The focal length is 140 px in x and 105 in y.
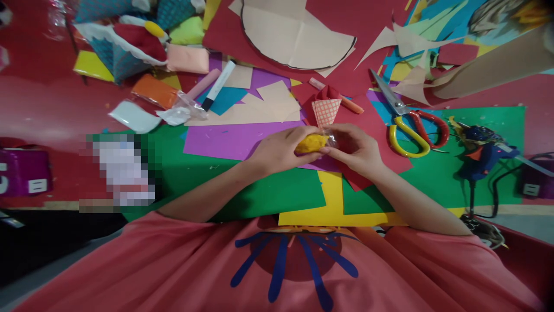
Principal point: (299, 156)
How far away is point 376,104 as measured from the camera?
25.9 centimetres

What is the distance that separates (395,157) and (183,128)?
405mm

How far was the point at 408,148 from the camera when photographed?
270 millimetres

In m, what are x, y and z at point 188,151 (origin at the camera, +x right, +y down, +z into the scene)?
(-0.206, -0.012, 0.255)

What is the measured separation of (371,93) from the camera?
25.9 centimetres

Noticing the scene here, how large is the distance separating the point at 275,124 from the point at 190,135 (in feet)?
0.521

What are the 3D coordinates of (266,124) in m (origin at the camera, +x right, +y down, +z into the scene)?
(-0.062, -0.076, 0.253)

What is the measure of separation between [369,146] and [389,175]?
2.98 inches

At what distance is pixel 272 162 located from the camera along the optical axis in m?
0.191

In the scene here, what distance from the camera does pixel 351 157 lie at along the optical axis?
0.194 metres

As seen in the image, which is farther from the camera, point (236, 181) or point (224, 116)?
point (224, 116)

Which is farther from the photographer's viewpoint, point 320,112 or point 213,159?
point 213,159

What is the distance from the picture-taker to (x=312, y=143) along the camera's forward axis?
0.659ft

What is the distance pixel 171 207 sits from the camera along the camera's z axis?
216 mm

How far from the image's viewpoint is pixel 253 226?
0.831 ft

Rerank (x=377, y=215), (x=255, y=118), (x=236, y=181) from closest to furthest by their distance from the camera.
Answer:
(x=236, y=181) → (x=255, y=118) → (x=377, y=215)

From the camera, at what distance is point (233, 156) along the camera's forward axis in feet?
0.835

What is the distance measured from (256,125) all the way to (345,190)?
0.773ft

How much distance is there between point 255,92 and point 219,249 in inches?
12.86

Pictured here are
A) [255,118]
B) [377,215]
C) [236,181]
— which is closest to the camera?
[236,181]

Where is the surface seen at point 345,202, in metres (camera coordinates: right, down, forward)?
(0.090, 0.120, 0.271)

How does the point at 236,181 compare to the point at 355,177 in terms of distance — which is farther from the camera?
the point at 355,177

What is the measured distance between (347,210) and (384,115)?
255 mm
